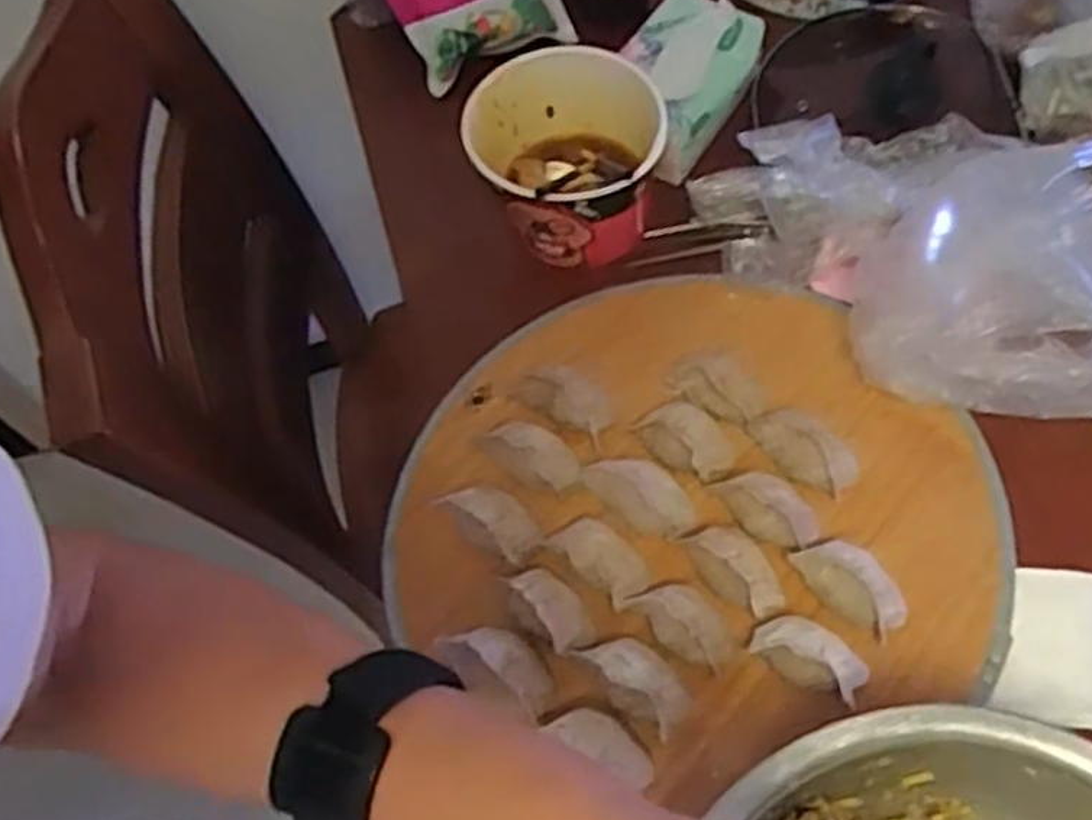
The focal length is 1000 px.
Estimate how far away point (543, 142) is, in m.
0.701
